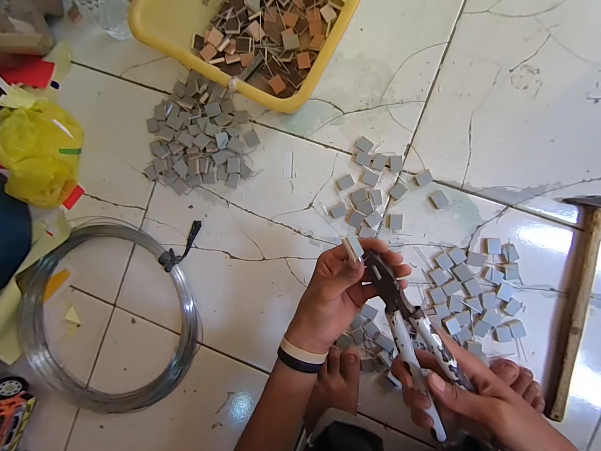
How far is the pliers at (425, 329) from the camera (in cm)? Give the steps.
Edges: (362, 255), (446, 439)
Physical size across the view: about 20.8 cm
Apparent size = sqrt((446 - 362)^2 + (439 - 255)^2) = 202 px
Focal length: about 280 px
Distance from the camera = focal length * physical size / apparent size = 280 * 20.8 / 202 = 28.8 cm
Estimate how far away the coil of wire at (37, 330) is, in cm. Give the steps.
Edges: (105, 222), (105, 414)
Physical size across the view: about 34.0 cm
Apparent size = 414 - 222 = 192 px
Distance from the camera = focal length * physical size / apparent size = 280 * 34.0 / 192 = 49.6 cm
